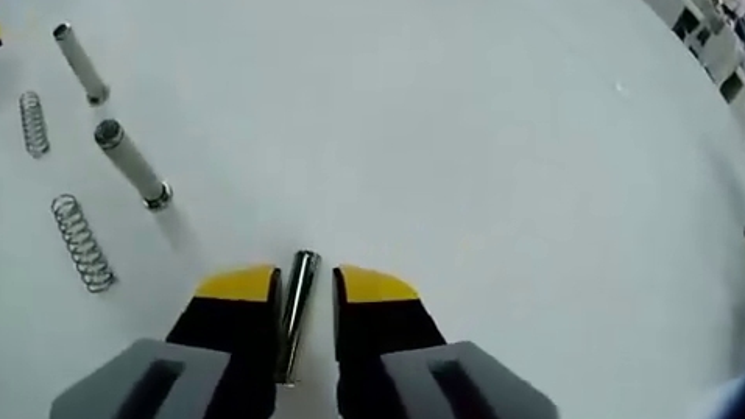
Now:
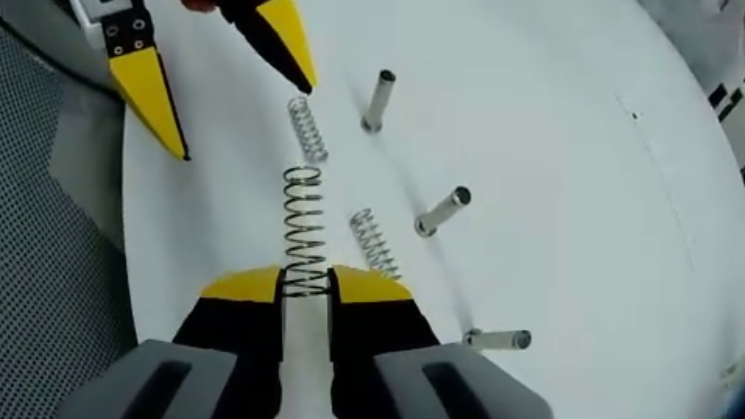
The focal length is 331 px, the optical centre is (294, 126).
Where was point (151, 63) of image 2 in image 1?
moved
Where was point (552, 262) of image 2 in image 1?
[387, 196]
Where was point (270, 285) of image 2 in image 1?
on the gripper
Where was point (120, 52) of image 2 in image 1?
moved
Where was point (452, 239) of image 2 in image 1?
[188, 204]
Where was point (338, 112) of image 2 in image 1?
[64, 99]
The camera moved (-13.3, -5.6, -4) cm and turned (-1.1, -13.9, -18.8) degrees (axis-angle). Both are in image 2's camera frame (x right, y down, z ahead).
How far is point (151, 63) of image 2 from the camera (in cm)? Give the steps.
Match in image 1: it moved, so can't triangulate
Depth by eye: about 12.6 cm
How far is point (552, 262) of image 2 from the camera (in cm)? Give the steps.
Match in image 1: (387, 196)
Lens distortion: too large to triangulate
Depth by eye: about 18.3 cm
